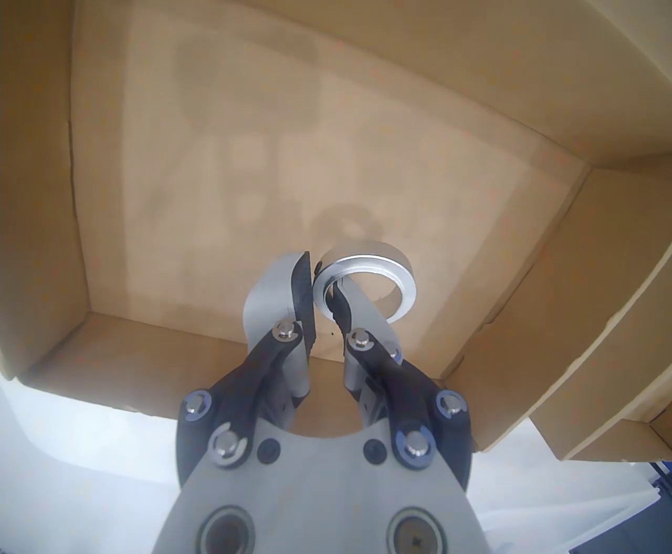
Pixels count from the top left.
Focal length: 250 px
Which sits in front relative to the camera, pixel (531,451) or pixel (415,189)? Looking at pixel (531,451) and pixel (415,189), the camera sits closer to pixel (415,189).
